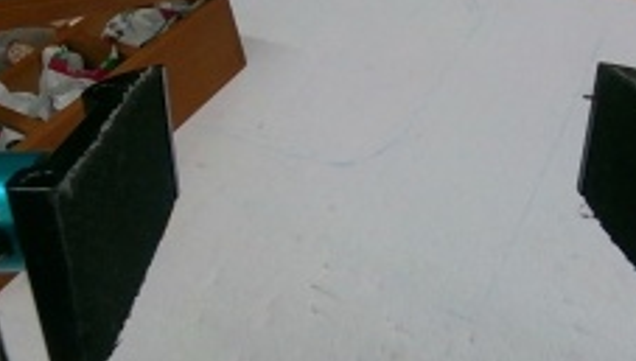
Is the spot at pixel column 261, row 284 in front of the spot at pixel column 236, row 15, as seen from the camera?
Answer:
yes
Is the spot at pixel column 186, row 155 nearer to the point the photo was taken from than the spot at pixel column 7, row 186?
Answer:
no
What's the camera depth reading for the spot at pixel column 572, row 124?
Answer:
~293 millimetres
What depth does the camera see the spot at pixel column 578, row 149 at?
Answer:
~281 millimetres
